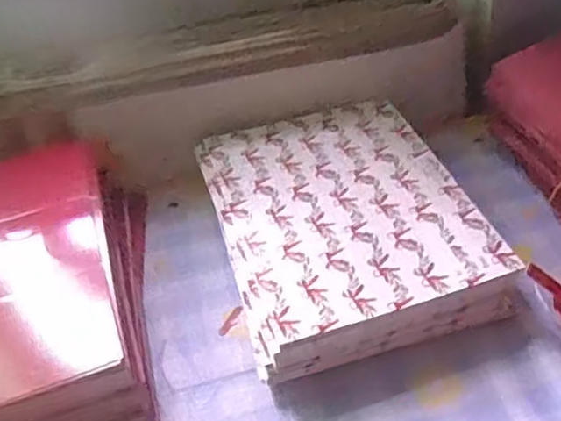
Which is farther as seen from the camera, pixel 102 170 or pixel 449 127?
pixel 449 127

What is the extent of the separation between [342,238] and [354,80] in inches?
9.87

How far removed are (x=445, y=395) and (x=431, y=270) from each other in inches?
3.36

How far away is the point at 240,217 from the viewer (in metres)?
0.530

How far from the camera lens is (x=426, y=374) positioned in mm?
439

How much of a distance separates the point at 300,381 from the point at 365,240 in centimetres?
11.3

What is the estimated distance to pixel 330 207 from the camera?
0.524 meters

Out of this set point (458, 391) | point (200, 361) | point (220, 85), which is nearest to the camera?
point (458, 391)

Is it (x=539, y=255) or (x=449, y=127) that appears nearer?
(x=539, y=255)

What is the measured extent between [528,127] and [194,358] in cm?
32.5

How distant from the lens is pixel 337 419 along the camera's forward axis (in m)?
0.425

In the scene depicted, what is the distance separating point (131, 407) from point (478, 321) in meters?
0.240

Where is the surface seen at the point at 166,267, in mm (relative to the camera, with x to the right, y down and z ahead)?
(-93, 47, 567)

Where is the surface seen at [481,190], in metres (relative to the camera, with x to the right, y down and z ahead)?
(0.184, -0.018, 0.608)

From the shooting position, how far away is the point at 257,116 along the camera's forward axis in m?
0.695

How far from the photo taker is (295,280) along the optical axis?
18.39 inches

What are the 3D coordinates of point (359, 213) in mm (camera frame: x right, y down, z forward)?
(61, 2, 515)

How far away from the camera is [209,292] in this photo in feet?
1.771

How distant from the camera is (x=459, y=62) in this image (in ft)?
2.227

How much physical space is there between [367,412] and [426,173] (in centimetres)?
20.9

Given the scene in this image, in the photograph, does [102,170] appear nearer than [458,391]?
No

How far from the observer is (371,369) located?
0.447 meters

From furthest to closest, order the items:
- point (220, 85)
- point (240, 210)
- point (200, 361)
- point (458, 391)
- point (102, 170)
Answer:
point (220, 85), point (102, 170), point (240, 210), point (200, 361), point (458, 391)
